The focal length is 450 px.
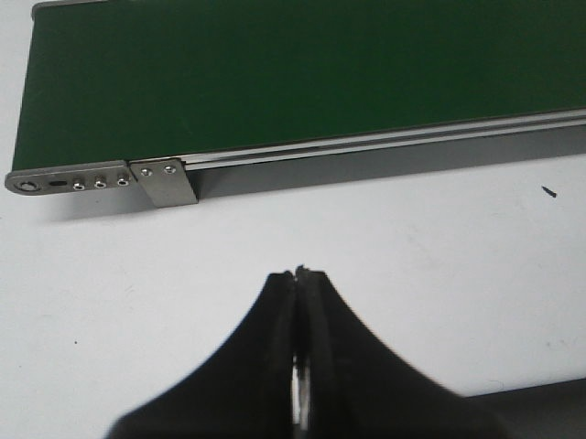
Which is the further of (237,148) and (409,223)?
(409,223)

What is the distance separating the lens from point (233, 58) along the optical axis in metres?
0.346

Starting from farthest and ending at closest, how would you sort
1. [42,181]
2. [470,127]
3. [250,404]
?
1. [470,127]
2. [42,181]
3. [250,404]

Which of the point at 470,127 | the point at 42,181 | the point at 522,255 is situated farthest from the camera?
the point at 522,255

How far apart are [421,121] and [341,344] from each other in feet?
0.889

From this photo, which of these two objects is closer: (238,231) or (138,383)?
(138,383)

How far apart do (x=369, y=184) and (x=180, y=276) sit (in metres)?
0.170

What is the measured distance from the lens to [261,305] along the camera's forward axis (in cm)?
9.2

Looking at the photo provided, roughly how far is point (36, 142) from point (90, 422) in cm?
19.1

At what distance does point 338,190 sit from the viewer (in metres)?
0.377

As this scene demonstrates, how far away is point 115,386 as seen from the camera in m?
0.310

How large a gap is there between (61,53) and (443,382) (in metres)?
0.368

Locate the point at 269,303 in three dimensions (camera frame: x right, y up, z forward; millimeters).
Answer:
(-5, -21, 92)

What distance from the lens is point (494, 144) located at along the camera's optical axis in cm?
39.8

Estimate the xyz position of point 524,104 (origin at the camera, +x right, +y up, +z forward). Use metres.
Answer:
(0.166, 0.070, 0.328)

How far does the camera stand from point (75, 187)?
30.9 cm

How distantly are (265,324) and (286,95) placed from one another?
267 mm

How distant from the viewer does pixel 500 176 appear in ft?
1.261

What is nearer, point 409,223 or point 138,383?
point 138,383

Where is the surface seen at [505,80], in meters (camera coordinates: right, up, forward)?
(0.158, 0.090, 0.338)

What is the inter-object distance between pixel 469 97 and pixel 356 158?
10.2 centimetres

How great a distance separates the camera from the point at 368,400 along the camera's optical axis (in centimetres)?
5.8

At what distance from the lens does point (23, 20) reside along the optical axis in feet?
1.478
